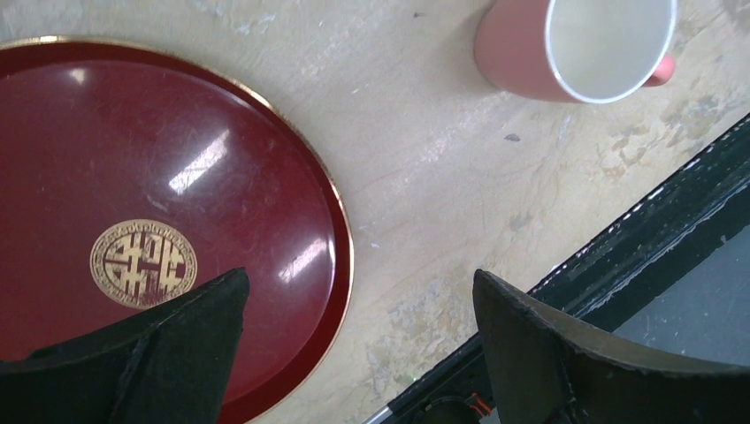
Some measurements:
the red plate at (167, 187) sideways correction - 14.2 cm to the left
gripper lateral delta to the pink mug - 14.8 cm to the right
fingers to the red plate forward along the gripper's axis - 11.1 cm
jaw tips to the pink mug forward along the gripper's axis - 20.0 cm
